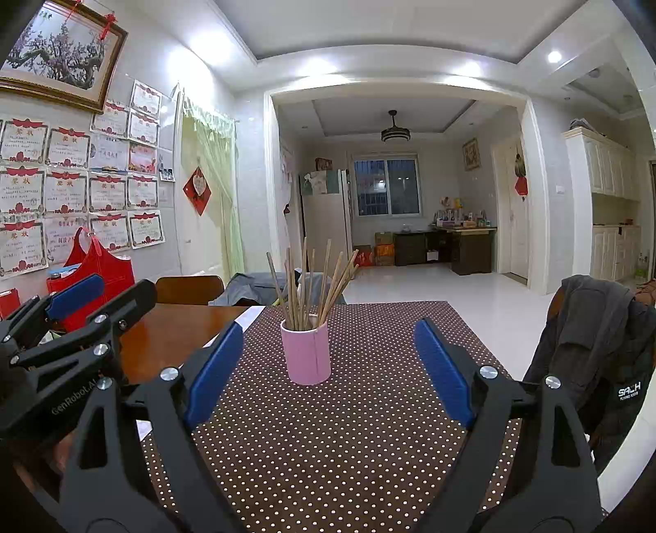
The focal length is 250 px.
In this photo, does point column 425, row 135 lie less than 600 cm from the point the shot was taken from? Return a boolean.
true
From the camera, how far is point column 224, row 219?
236 cm.
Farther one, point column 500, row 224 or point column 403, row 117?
Point column 403, row 117 is deeper.
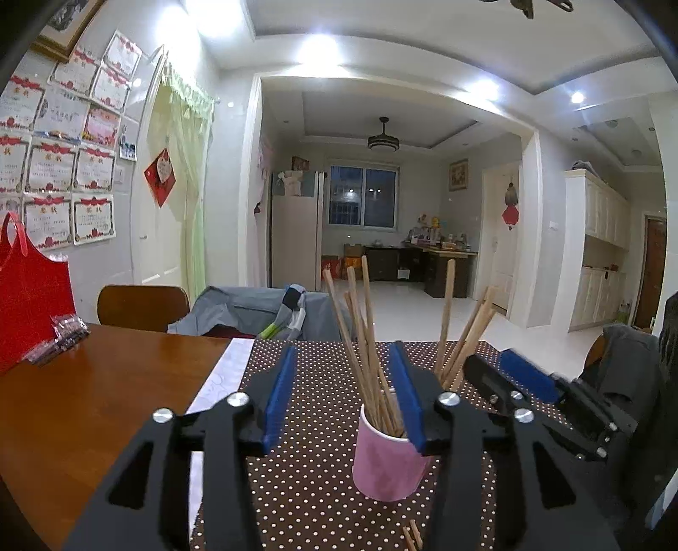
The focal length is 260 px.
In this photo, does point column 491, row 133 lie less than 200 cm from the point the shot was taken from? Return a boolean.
false
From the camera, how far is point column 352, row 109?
304 cm.
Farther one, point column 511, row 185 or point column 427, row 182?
Point column 427, row 182 is deeper.
